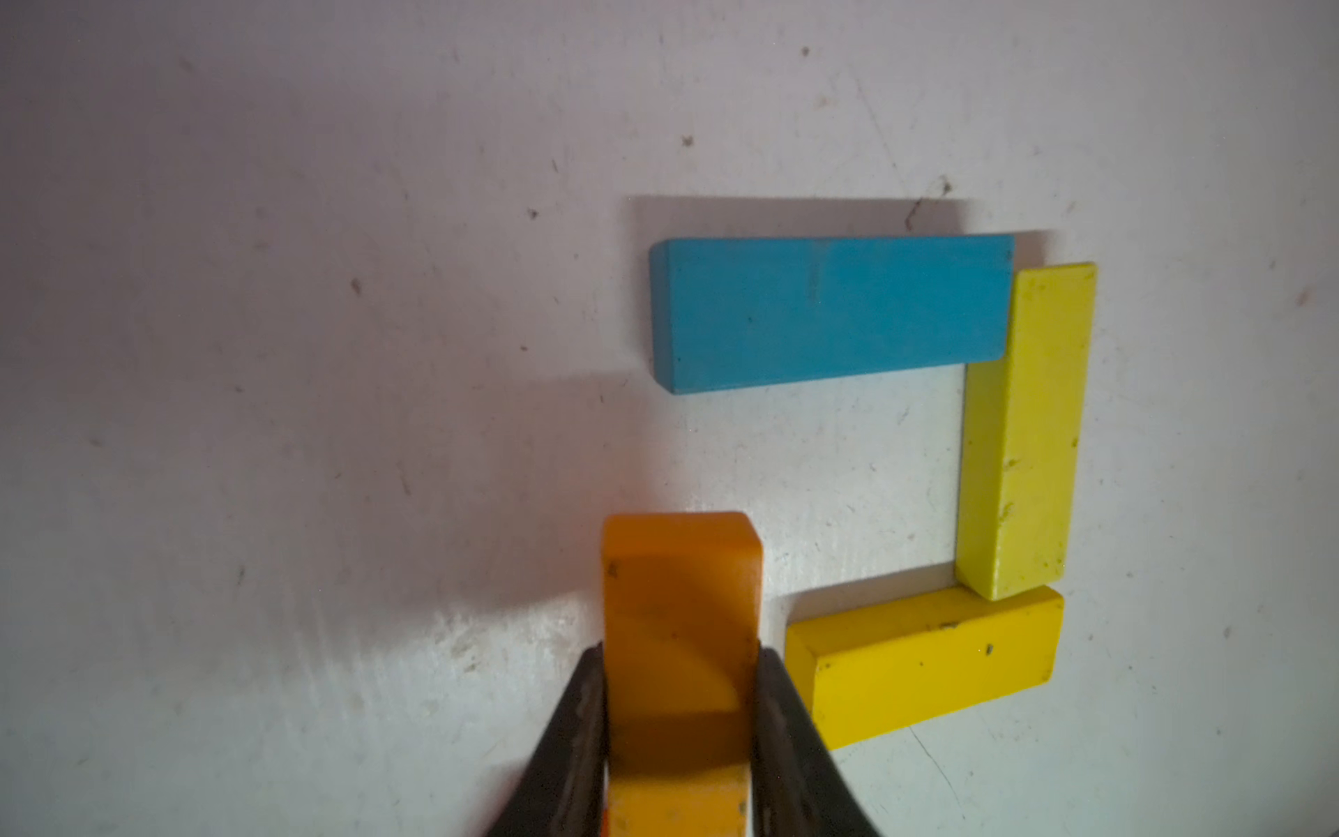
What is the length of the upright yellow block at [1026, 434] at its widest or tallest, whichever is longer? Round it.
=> It's about 9 centimeters long.
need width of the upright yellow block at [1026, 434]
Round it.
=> Around 3 centimeters across.
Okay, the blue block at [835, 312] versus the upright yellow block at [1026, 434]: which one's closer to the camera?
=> The blue block is closer.
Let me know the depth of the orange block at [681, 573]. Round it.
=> Estimated at 8 centimeters.
